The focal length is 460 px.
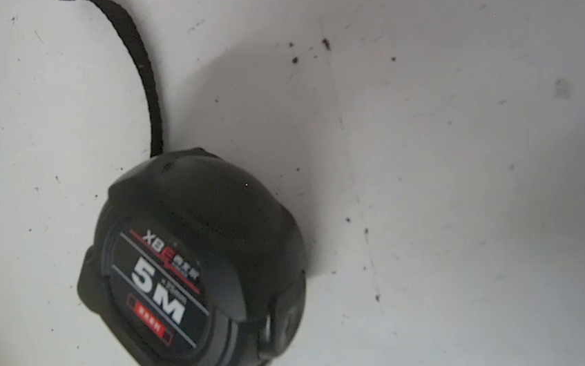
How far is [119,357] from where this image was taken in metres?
0.204

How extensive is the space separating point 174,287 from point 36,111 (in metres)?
0.136

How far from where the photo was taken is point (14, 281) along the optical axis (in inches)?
9.17

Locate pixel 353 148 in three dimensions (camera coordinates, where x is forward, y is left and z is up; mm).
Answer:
(150, -18, 11)

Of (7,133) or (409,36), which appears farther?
(7,133)

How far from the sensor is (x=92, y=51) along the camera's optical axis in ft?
0.631

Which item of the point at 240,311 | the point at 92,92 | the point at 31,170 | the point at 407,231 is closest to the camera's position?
the point at 240,311

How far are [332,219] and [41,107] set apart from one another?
0.153 m

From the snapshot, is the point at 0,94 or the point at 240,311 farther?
the point at 0,94

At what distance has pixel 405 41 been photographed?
140 millimetres

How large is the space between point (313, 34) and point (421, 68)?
35 millimetres

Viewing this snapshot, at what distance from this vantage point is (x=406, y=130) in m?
0.143

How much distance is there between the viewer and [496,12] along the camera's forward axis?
0.427 feet

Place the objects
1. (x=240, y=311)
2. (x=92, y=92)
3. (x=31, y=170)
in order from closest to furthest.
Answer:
(x=240, y=311), (x=92, y=92), (x=31, y=170)

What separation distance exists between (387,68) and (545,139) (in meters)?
0.044

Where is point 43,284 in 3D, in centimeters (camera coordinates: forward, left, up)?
(22.3, 12.6, -4.8)

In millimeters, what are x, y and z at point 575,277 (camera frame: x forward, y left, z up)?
(132, -70, -21)

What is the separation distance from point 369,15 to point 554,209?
7.0cm

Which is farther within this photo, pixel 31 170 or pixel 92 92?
pixel 31 170

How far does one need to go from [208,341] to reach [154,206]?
0.038 m

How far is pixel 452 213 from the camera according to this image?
0.141 m

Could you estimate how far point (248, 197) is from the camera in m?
0.140

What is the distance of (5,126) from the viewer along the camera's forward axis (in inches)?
8.81
